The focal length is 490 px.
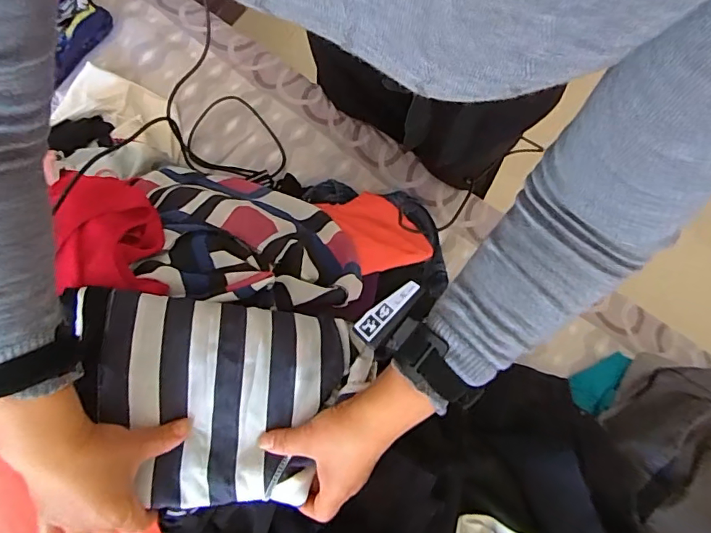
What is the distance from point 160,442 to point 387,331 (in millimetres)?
209

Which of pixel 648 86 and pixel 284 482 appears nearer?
pixel 648 86

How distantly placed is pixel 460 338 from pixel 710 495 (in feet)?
1.396

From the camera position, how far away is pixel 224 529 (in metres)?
0.458

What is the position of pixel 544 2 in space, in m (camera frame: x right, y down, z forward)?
(0.074, -0.104, 0.193)

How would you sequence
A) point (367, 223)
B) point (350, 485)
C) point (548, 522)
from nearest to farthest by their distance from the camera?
1. point (350, 485)
2. point (548, 522)
3. point (367, 223)

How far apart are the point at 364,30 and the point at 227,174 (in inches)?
18.59

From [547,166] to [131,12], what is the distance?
2.671ft

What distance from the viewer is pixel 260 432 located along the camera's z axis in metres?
0.430

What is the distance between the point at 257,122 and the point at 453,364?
0.594 metres

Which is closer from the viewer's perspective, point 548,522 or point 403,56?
point 403,56

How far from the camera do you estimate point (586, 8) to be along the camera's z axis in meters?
0.190

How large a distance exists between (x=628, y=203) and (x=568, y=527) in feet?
1.365

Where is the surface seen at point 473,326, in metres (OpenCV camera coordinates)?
(0.081, 0.041, 0.350)

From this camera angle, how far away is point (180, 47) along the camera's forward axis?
826mm

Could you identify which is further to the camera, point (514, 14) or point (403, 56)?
point (403, 56)

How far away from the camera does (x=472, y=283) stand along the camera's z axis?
1.186 ft

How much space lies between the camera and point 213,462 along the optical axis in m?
0.415

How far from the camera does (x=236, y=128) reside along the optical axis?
79.8 cm

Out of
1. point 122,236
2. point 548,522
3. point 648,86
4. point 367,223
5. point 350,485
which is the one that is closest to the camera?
point 648,86

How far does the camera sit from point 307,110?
32.46 inches

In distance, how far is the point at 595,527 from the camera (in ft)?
1.794

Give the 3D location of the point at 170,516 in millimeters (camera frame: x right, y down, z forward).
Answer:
(-165, 220, 434)
